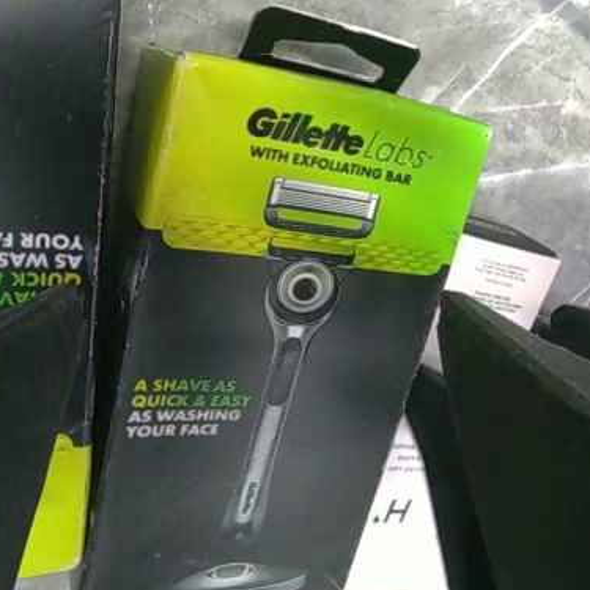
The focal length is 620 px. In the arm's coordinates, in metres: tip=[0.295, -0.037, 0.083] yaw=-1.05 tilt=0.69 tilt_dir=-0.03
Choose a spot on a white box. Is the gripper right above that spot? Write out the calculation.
White box: at (501, 268)
Where the gripper would land: (231, 270)
Error right in the picture ~ 0.110 m
Error up in the picture ~ -0.022 m
Picture right, in the arm's axes = (cos(yaw), sin(yaw)) = (cos(-1.05), sin(-1.05)) = (0.498, -0.867)
Picture up, in the arm's axes = (-sin(yaw), cos(yaw)) = (0.867, 0.498)
Move = error right * picture right + error up * picture up = 0.110 * (0.498, -0.867) + (-0.022) * (0.867, 0.498) = (0.036, -0.106) m
Target = tip + move = (0.295, -0.037) + (0.036, -0.106) = (0.331, -0.143) m
Length of the move = sqrt(0.036**2 + (-0.106)**2) = 0.112 m
Lined up (within 0.02 m)? 0.112 >= 0.02, so no
